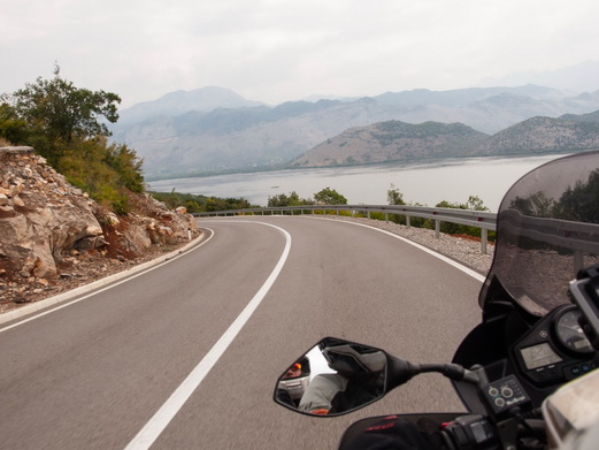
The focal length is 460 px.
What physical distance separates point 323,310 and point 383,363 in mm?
5060

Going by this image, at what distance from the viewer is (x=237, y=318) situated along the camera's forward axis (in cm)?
676

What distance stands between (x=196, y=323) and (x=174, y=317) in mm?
728

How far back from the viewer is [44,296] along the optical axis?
10542 mm

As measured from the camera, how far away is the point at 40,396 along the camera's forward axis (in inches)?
177

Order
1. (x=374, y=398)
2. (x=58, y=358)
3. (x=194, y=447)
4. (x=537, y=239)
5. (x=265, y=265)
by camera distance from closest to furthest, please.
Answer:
(x=374, y=398) → (x=537, y=239) → (x=194, y=447) → (x=58, y=358) → (x=265, y=265)

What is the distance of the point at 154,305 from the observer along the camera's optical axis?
830 centimetres

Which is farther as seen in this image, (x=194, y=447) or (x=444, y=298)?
(x=444, y=298)

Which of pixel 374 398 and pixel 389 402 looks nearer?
pixel 374 398

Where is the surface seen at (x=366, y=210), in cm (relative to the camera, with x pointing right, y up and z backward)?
(361, 79, -2487)

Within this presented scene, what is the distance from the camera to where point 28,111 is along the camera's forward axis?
21.4 m

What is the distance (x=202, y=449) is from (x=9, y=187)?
12.2 metres

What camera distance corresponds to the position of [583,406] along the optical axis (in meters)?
0.96

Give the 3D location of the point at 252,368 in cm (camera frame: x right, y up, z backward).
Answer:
(-48, -146, -466)

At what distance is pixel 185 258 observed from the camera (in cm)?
1607

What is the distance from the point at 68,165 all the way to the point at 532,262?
67.9 feet

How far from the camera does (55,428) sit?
3.76 m

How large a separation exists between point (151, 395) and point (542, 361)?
11.6ft

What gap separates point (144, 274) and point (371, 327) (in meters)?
8.98

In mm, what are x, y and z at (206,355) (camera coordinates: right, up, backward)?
(-1051, -1473, -5218)

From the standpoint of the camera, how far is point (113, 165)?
2526 centimetres

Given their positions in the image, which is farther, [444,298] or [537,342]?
[444,298]

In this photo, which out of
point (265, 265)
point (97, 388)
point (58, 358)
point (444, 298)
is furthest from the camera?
point (265, 265)
